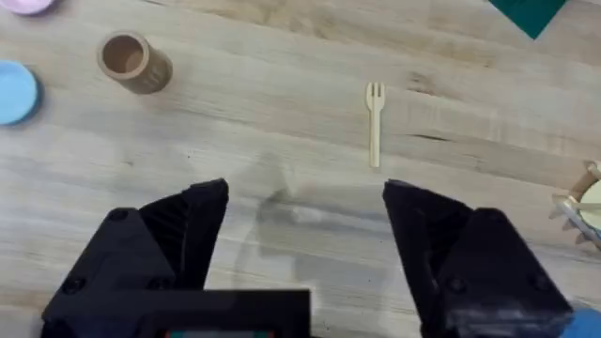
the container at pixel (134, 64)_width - 5.6 centimeters
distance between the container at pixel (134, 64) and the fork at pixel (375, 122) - 30.7 centimeters
